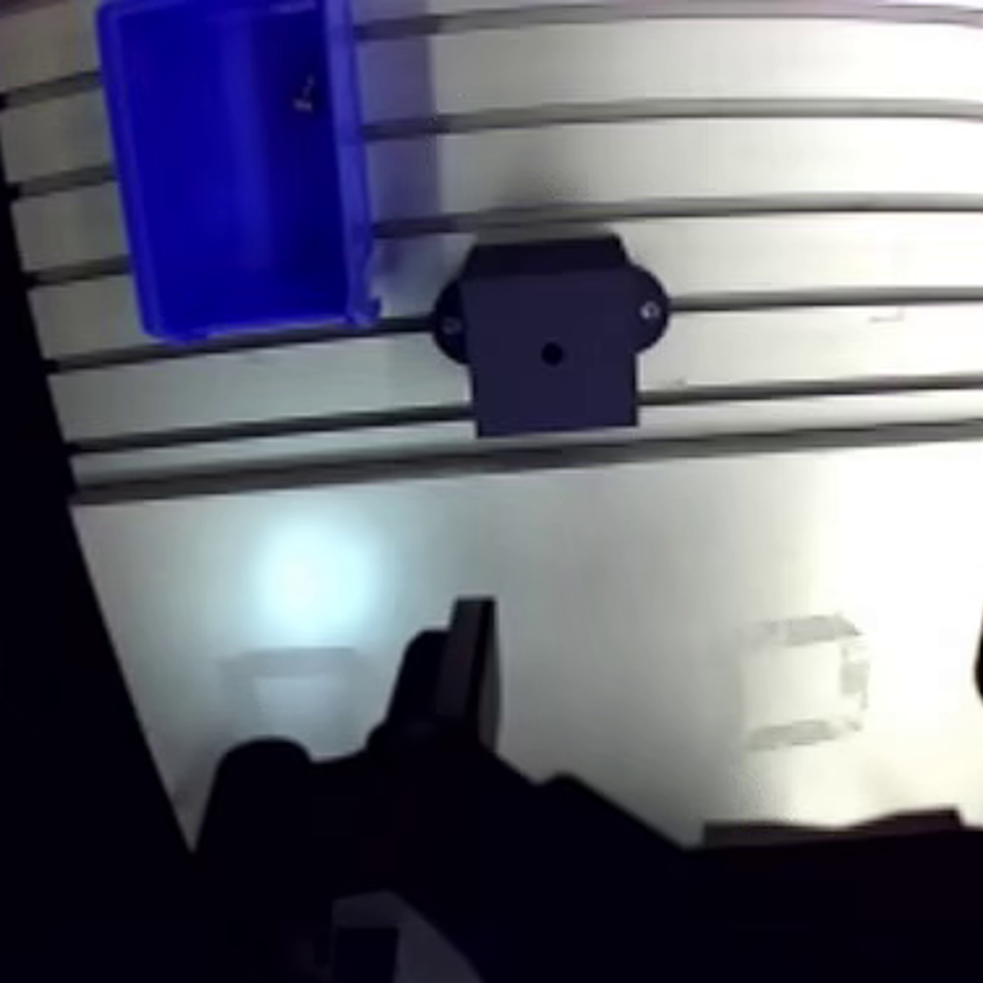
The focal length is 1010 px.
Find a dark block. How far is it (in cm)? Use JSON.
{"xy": [550, 335], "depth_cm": 43.4}
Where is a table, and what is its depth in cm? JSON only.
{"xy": [905, 524], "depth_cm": 54.9}
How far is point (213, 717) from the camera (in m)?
0.593
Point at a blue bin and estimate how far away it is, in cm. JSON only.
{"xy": [236, 163], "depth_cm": 45.9}
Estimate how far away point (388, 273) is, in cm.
48.9
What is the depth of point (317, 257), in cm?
48.1
